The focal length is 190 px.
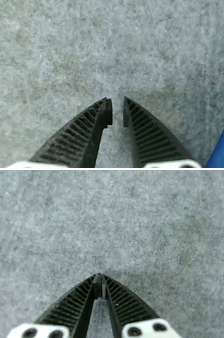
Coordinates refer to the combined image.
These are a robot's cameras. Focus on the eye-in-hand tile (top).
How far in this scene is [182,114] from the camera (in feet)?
0.443

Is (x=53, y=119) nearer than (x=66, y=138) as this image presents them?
No

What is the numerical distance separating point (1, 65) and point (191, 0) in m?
0.148

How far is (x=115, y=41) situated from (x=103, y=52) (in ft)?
0.038

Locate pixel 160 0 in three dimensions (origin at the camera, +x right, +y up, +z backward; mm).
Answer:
(35, 61, -141)

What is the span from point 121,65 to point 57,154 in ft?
0.256

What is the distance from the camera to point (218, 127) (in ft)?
0.438

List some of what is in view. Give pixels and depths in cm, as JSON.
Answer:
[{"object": "blue shirt", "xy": [220, 158], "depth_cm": 12.2}]

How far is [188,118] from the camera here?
135 millimetres

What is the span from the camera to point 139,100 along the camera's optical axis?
0.453 ft

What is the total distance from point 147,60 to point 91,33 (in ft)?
0.152

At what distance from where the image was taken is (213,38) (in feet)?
0.450

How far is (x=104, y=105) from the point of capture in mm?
119

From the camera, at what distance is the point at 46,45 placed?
0.147 m

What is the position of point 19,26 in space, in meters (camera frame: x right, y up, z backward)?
(-0.070, 0.044, -0.149)

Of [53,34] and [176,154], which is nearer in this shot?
[176,154]

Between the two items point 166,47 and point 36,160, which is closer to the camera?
point 36,160

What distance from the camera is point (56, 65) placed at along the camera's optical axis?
14.5cm
